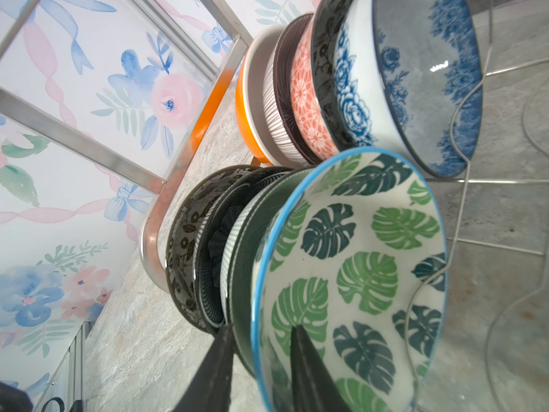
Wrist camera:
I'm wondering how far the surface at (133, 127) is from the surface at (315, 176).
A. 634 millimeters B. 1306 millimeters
A
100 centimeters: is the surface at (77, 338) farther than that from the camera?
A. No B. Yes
A
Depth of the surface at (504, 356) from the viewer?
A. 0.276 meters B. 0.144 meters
B
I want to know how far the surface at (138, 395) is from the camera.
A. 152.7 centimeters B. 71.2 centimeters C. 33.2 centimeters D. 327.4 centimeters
C
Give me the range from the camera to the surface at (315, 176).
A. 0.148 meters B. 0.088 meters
B
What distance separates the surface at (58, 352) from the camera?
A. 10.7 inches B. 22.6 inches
B
